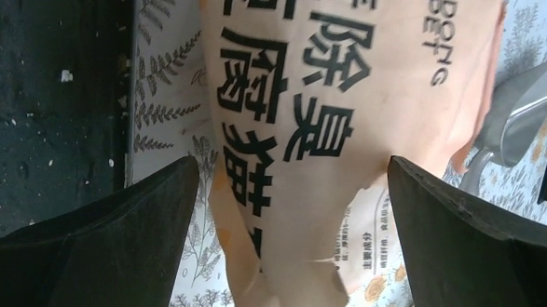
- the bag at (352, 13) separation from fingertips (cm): 6.4
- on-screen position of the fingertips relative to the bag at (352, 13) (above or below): below
